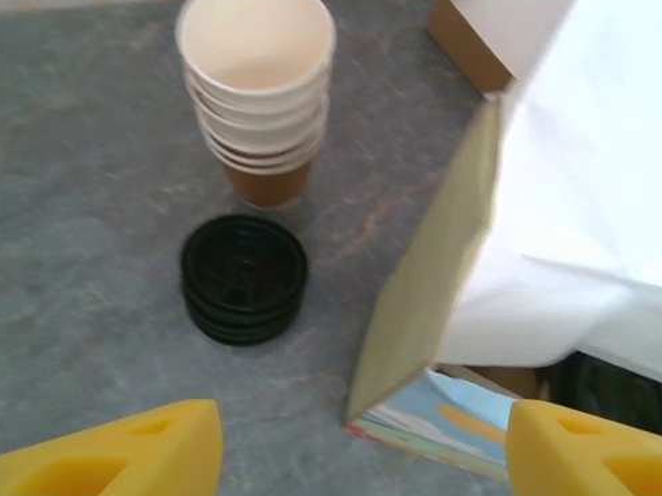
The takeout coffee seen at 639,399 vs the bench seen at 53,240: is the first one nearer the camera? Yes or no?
yes
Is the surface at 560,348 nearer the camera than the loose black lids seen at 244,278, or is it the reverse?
the surface at 560,348
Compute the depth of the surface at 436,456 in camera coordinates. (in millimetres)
378 mm
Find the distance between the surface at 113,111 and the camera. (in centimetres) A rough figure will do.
48 cm
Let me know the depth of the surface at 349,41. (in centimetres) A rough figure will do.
53 cm
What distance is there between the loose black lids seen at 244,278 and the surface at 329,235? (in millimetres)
96 mm
